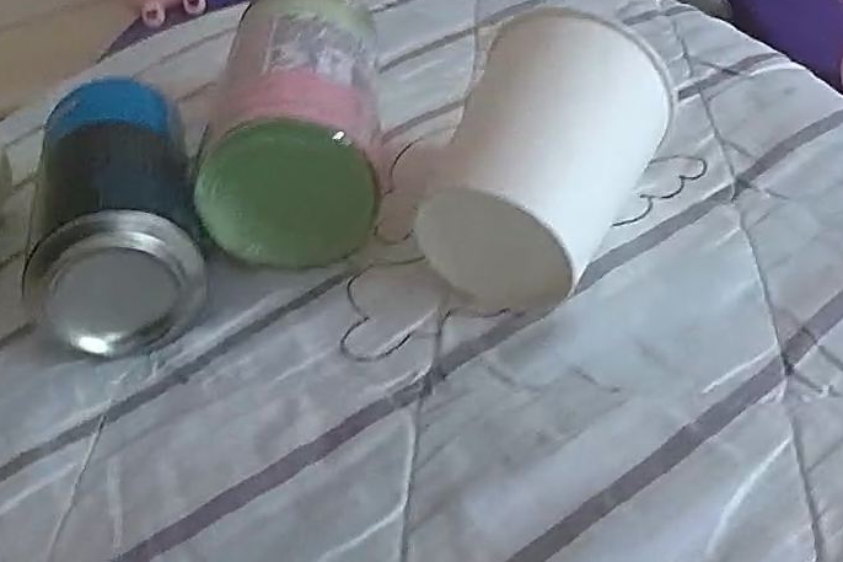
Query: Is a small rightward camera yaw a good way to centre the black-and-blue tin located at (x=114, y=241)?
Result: no
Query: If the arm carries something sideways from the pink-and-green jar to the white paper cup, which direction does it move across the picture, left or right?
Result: right
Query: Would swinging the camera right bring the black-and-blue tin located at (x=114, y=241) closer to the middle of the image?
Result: no
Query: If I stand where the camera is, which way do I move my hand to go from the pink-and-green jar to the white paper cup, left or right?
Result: right
